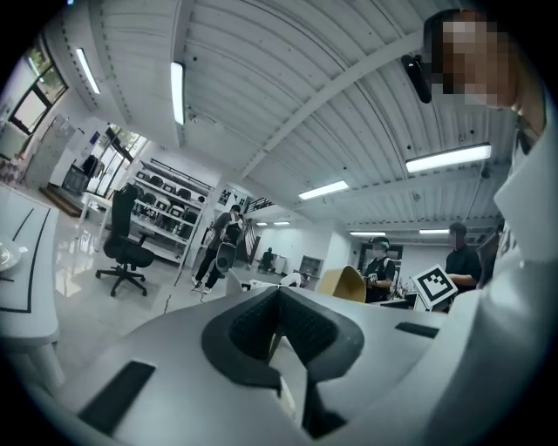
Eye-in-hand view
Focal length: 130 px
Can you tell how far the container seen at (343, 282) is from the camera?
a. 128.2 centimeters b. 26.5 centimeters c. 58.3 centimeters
b

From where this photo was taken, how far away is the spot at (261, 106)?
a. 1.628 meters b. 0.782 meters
a

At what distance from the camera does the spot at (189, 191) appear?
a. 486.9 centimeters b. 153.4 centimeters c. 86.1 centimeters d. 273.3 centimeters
d

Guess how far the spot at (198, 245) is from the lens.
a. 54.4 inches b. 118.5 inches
b

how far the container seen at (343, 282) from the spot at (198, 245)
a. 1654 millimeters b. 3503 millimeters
b

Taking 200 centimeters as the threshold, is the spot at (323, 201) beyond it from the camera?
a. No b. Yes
b

